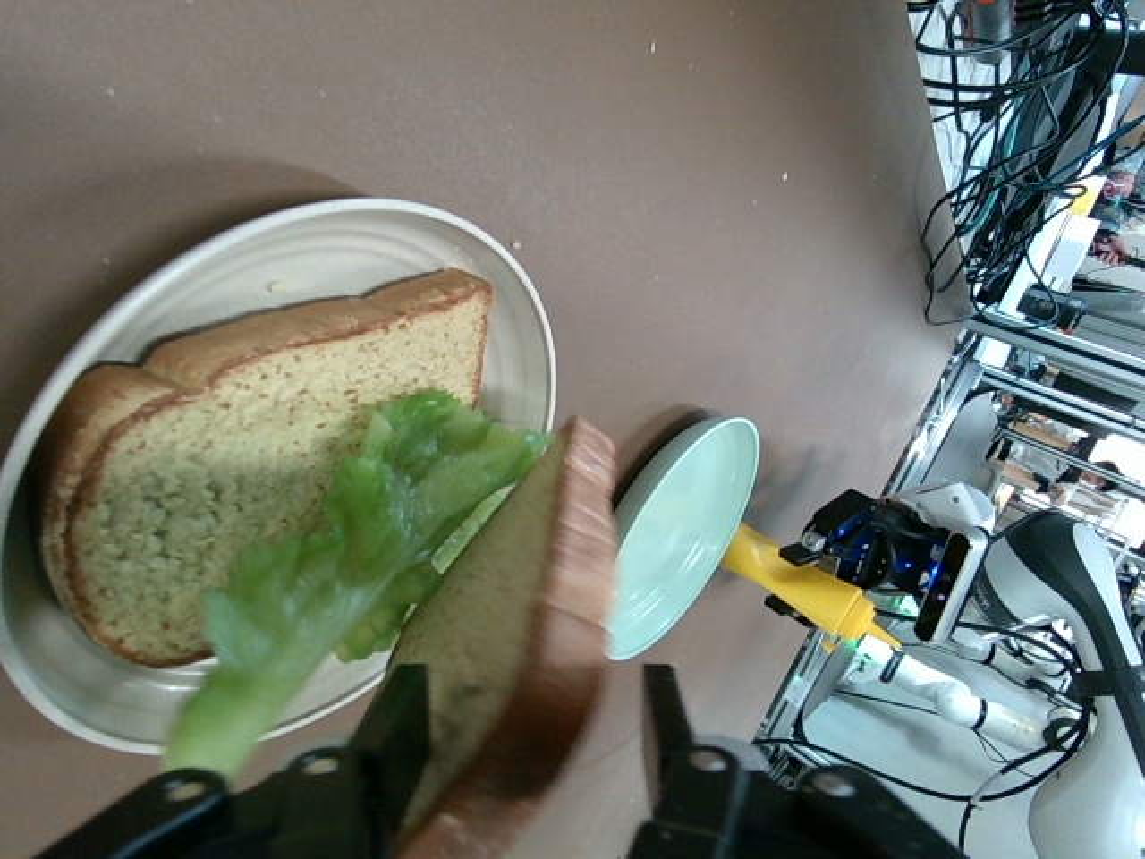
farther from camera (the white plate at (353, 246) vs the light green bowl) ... The light green bowl
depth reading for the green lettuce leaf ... 25 centimetres
